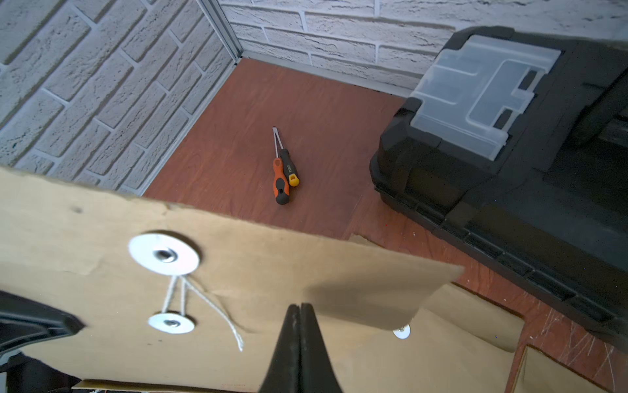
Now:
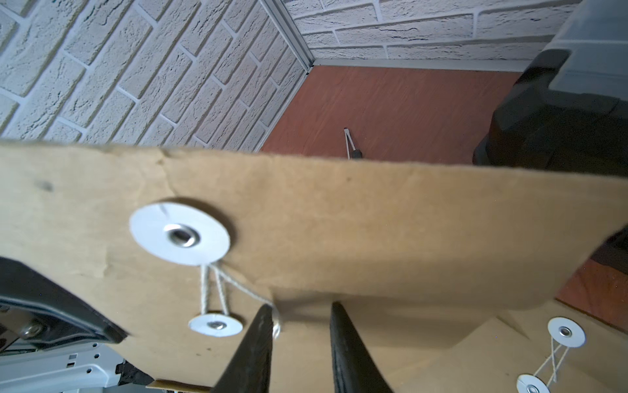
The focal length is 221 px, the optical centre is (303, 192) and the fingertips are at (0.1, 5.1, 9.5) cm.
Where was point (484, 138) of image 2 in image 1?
[376, 152]
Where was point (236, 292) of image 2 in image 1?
[194, 298]
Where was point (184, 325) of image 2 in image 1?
[143, 320]
